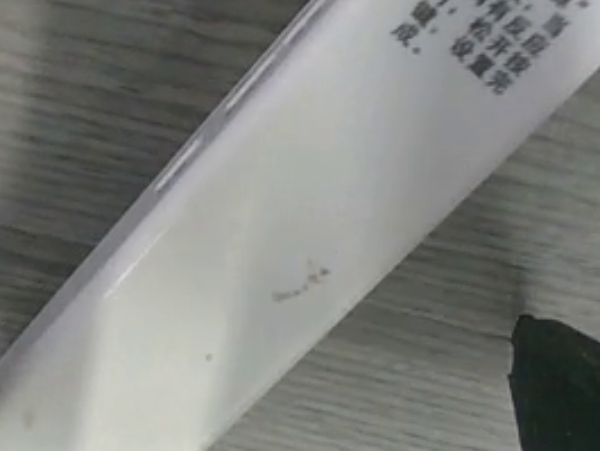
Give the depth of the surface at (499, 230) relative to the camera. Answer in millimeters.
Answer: ~151 millimetres
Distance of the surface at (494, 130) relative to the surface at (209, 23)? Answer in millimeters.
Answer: ~45 millimetres
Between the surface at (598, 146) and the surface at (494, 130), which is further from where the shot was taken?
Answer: the surface at (598, 146)
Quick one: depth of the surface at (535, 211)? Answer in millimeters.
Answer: ~150 millimetres
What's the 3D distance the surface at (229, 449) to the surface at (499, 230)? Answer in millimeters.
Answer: ~59 millimetres
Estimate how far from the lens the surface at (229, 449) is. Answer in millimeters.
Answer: ~168 millimetres
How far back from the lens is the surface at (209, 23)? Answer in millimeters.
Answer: ~140 millimetres
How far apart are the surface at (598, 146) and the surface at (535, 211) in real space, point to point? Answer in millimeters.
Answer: ~13 millimetres
